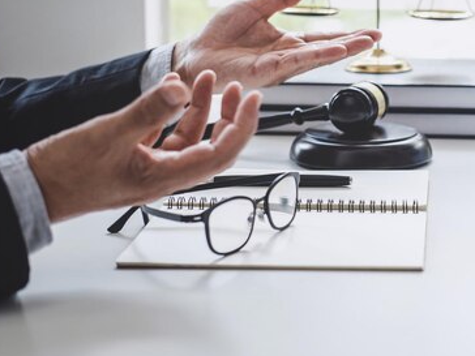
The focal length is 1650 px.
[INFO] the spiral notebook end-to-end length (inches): 8.3
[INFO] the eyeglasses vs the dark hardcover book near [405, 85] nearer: eyeglasses
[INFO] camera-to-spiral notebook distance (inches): 44.1
